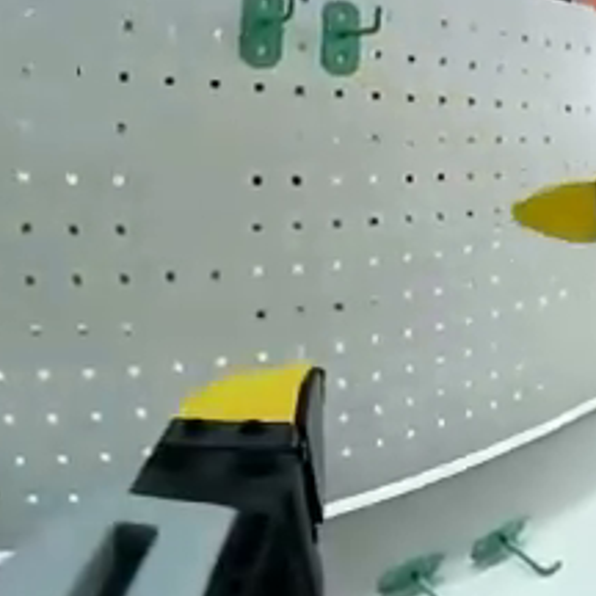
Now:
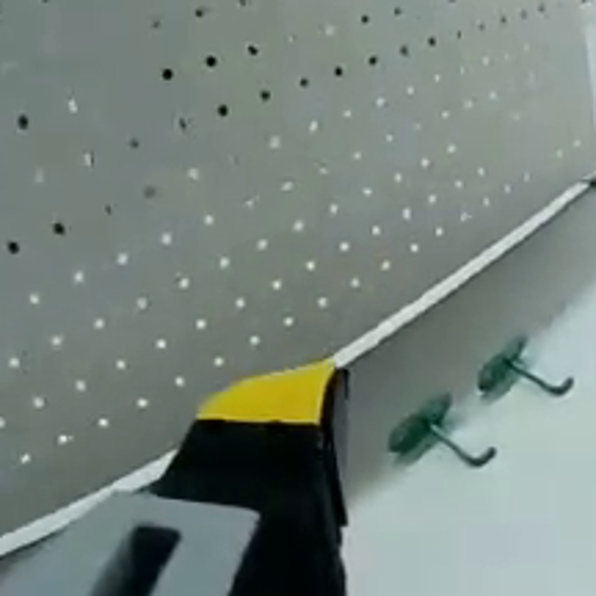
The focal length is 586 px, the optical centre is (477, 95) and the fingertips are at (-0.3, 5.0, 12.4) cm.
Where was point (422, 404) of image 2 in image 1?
[413, 558]
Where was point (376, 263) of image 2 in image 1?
[402, 430]
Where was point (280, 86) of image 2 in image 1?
[350, 260]
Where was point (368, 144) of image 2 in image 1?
[419, 325]
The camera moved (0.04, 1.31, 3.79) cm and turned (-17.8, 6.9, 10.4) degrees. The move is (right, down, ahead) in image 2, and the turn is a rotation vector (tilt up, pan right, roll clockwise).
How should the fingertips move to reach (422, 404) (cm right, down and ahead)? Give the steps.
In image 1: (413, 558)
Lens distortion: too large to triangulate
Depth ≈ 29.4 cm
Right of the camera ≈ -3.1 cm
Down from the camera ≈ 17.3 cm
Offset = (right, down, depth) - fingertips = (-3.1, 17.3, 29.4) - (-0.3, 5.0, 12.4) = (-2.8, 12.3, 17.0) cm
If I closed now, would that point be between the fingertips? no
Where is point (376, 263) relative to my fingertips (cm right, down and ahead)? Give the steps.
In image 1: (402, 430)
Lens distortion: too large to triangulate
Depth ≈ 35.9 cm
Right of the camera ≈ -6.4 cm
Down from the camera ≈ 10.7 cm
Offset = (right, down, depth) - fingertips = (-6.4, 10.7, 35.9) - (-0.3, 5.0, 12.4) = (-6.1, 5.7, 23.5) cm
If I closed now, would that point be between the fingertips? no
